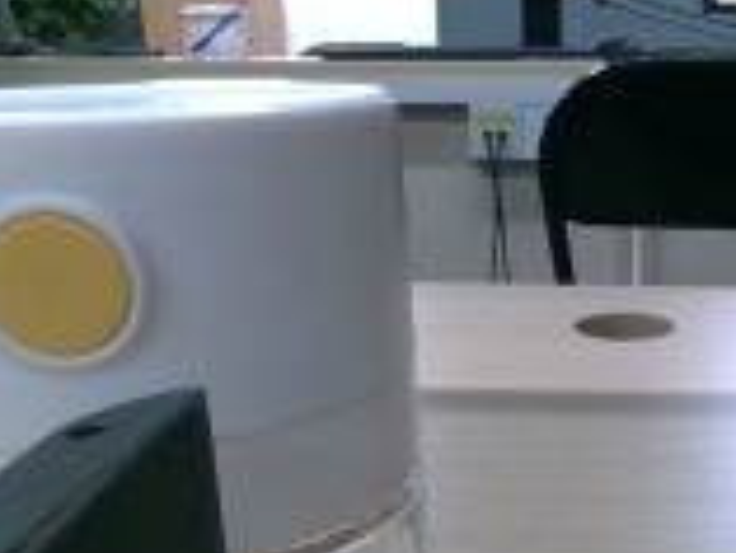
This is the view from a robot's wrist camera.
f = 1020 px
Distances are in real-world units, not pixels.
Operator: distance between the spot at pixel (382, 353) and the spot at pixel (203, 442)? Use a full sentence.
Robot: Taking depth into account, the spot at pixel (382, 353) and the spot at pixel (203, 442) are 37 millimeters apart.
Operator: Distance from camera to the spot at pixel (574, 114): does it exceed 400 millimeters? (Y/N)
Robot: Y.
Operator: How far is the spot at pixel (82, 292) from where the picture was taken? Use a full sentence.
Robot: The estimated depth of the spot at pixel (82, 292) from the camera is 106 millimeters.
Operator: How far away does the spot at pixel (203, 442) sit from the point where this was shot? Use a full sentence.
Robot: From the viewpoint of this photo, the spot at pixel (203, 442) is 90 millimeters away.
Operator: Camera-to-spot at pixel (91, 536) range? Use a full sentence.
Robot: The camera is separated from the spot at pixel (91, 536) by 73 millimeters.
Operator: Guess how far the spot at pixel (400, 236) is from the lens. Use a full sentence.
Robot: The spot at pixel (400, 236) is at a depth of 128 millimeters.
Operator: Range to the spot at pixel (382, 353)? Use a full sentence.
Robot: The z-distance from the camera to the spot at pixel (382, 353) is 123 millimeters.
